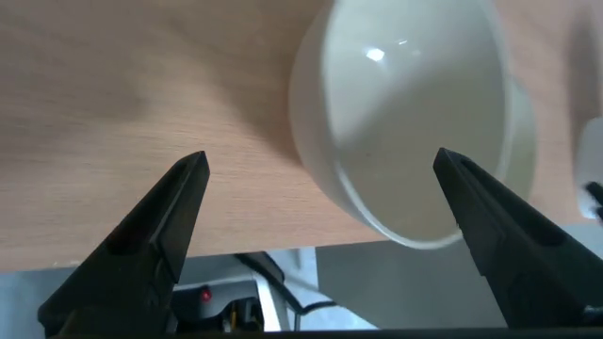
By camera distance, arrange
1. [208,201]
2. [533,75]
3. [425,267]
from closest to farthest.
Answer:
[208,201]
[533,75]
[425,267]

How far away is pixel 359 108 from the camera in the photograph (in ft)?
0.660

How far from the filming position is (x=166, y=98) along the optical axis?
0.139 m

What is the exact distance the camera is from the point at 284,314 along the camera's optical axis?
0.874m

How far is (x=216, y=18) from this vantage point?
0.496ft

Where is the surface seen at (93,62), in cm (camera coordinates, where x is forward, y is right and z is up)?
(12.4, -8.4, 4.5)

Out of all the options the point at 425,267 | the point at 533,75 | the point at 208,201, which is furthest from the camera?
the point at 425,267

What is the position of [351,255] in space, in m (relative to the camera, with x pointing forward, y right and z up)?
(0.870, 0.142, -0.233)

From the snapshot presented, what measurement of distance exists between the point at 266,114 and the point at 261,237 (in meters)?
0.067

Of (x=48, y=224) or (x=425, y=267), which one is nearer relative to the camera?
(x=48, y=224)

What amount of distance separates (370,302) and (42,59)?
82.4cm

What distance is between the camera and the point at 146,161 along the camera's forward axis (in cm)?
13.5

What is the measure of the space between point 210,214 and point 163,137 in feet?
0.138

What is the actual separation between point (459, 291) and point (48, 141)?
26.45 inches

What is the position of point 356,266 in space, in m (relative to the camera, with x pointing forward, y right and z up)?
(0.854, 0.152, -0.260)

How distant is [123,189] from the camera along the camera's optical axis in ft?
0.427

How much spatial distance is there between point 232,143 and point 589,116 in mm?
600

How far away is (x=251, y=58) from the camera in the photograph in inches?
6.37

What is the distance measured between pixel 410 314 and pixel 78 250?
702 mm

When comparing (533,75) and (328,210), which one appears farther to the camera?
(533,75)

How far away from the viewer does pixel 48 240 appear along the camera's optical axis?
4.58 inches

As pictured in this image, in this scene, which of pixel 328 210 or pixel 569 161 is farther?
pixel 569 161

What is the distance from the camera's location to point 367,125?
0.675ft
